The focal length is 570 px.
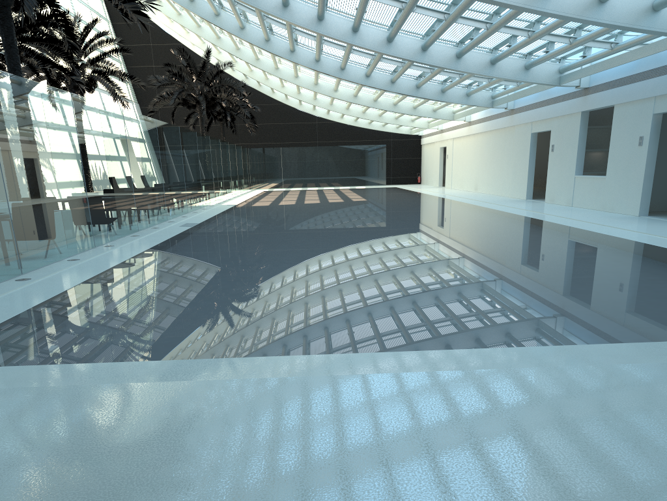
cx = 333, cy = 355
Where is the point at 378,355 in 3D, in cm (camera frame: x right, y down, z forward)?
(34, -1, 427)

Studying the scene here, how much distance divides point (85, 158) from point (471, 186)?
21164mm

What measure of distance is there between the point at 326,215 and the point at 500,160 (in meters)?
10.4

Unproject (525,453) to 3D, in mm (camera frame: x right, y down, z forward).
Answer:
(909, 461, 2691)

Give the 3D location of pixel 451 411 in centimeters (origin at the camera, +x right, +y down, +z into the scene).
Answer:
(66, 31, 317)

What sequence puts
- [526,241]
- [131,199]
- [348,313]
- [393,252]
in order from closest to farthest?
1. [348,313]
2. [393,252]
3. [526,241]
4. [131,199]

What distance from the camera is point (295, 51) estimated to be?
20.6 meters

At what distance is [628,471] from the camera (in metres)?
2.51

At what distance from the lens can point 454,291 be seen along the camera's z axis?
6.37 m

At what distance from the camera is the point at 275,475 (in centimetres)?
256

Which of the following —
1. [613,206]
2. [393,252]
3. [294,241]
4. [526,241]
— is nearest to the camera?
[393,252]

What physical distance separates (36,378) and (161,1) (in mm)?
27053

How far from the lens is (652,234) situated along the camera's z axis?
10305 mm

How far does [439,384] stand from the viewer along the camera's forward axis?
356 centimetres

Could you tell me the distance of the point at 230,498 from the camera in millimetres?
2391

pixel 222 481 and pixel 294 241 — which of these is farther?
pixel 294 241

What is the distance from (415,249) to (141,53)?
3556 cm

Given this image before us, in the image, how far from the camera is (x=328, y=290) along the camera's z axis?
21.6 feet

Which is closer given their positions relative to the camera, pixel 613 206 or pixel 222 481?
pixel 222 481

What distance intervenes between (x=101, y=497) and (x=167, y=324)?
3.08m

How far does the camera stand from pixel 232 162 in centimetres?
2999

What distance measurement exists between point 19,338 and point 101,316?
33.2 inches
